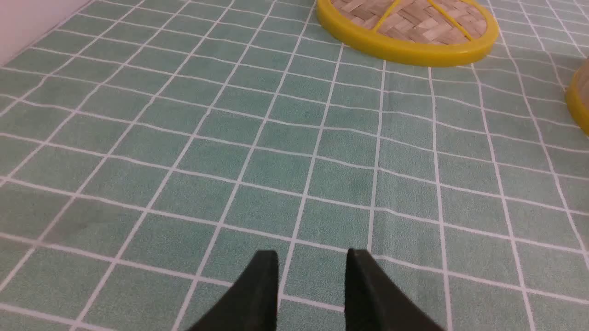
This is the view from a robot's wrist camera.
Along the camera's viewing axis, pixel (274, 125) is 358 millimeters out.
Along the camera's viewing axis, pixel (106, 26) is 454 millimeters out.
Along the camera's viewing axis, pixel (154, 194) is 290 millimeters out.
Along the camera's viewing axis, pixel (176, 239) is 265 millimeters out.
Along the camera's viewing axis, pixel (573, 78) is 444 millimeters out.
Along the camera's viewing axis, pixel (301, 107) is 381 millimeters out.
